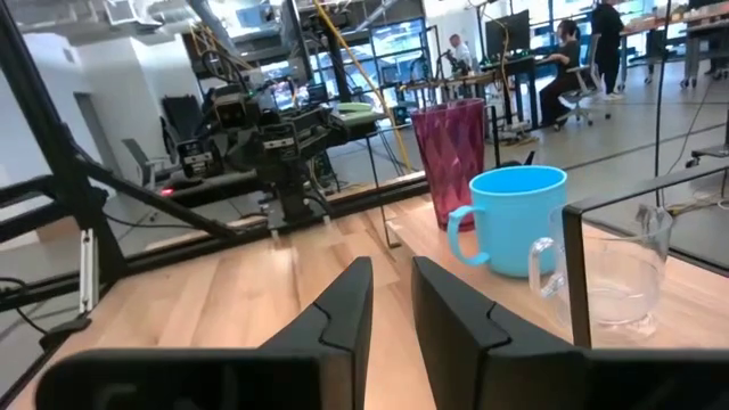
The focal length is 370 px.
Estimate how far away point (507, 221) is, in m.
0.333
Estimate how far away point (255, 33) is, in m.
4.017
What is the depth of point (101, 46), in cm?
430.2
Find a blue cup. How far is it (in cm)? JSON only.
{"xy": [507, 206], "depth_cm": 32.7}
